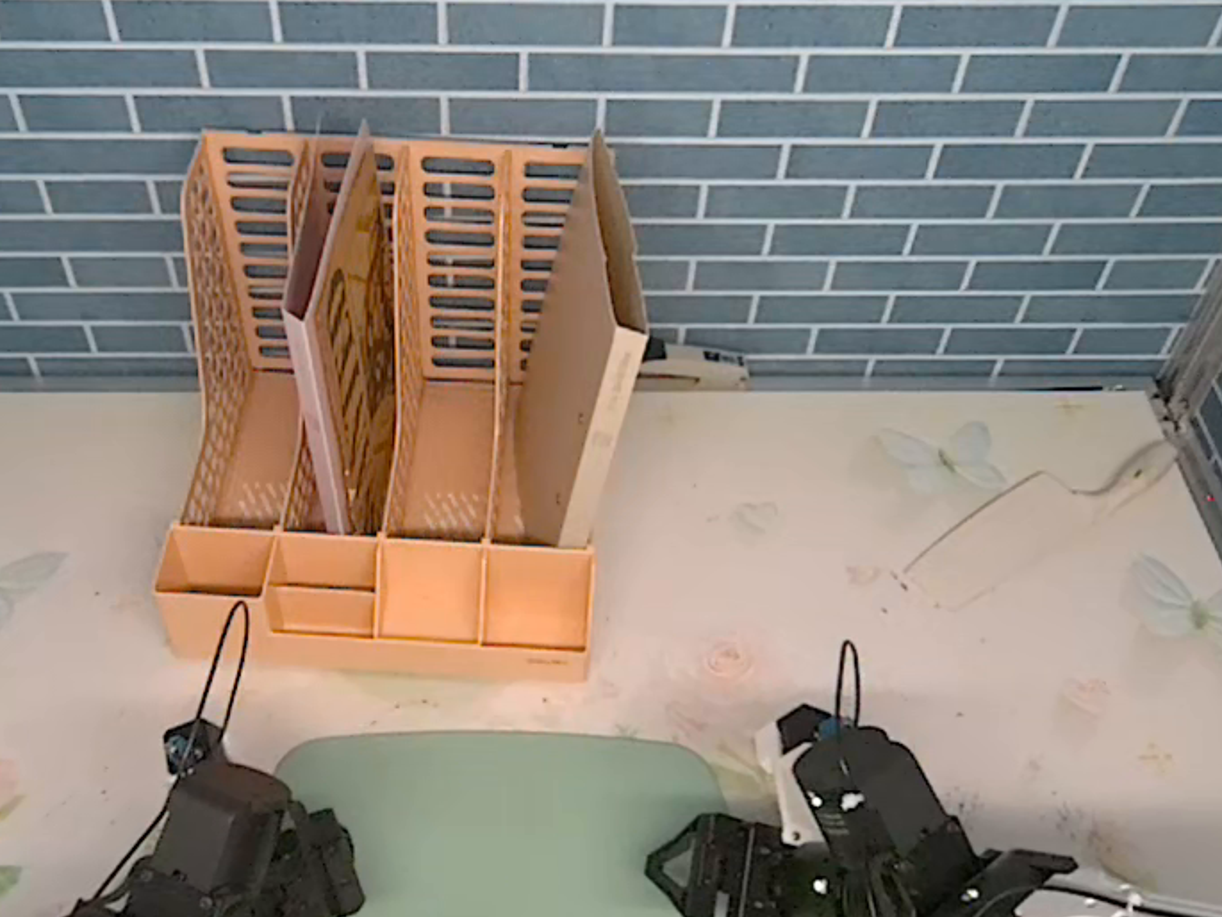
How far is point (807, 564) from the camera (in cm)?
110.5
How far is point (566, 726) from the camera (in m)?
1.006
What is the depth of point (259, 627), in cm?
100.2
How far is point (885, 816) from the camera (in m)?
0.697
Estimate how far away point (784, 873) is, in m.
0.801
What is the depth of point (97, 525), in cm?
114.8
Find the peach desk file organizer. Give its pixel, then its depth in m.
(396, 414), 1.061 m
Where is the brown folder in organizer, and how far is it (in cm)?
(345, 404), 95.6 cm
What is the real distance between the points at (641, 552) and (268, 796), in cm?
45.3
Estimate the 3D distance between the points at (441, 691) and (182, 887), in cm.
35.1
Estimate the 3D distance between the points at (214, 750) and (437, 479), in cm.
39.8
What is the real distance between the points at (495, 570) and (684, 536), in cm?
20.7
